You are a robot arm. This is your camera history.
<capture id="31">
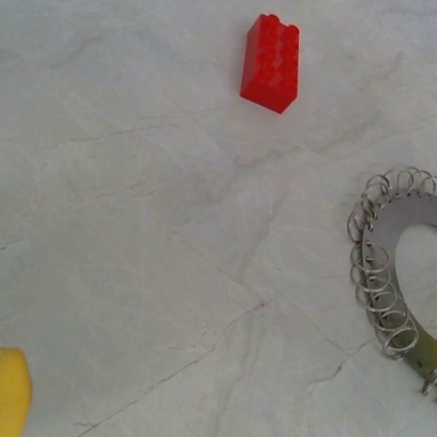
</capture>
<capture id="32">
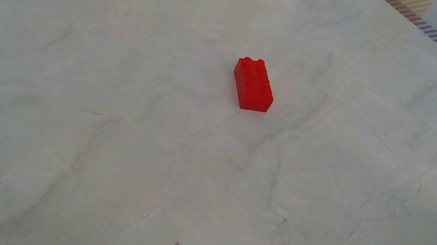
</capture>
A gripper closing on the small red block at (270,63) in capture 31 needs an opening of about 0.04 meters.
